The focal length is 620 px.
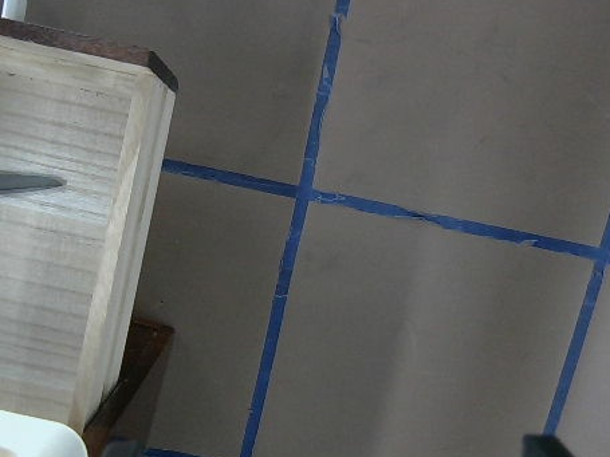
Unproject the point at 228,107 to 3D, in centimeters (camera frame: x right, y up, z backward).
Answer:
(-5.8, 9.2, -47.1)

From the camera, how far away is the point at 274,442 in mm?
517

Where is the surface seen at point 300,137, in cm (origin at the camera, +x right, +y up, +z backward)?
(-0.3, 7.0, -47.5)

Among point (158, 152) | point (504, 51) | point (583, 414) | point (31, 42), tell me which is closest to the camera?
point (31, 42)

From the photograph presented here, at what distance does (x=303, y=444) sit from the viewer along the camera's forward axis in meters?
0.517

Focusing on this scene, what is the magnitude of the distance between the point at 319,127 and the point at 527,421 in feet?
0.962

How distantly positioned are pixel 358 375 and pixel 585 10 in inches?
12.91

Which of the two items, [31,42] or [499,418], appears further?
[499,418]

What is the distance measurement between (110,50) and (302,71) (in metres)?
0.194

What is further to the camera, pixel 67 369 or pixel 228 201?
pixel 228 201

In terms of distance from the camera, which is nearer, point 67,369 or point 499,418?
point 67,369

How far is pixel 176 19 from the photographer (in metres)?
0.460

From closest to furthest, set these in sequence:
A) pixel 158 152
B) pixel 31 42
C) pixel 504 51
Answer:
pixel 31 42
pixel 158 152
pixel 504 51

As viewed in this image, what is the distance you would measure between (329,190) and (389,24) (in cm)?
13.2

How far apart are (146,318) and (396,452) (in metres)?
0.234

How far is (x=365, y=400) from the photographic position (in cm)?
51.0

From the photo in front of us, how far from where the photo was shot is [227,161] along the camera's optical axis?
47.8 centimetres

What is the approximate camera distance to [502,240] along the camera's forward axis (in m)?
0.488

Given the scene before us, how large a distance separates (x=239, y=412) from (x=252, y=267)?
0.405 feet

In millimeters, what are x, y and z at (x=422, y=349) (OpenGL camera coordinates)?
(95, -97, -503)

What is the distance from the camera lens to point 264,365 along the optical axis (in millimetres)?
505

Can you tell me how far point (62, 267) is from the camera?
0.371m

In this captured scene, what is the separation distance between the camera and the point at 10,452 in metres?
0.261
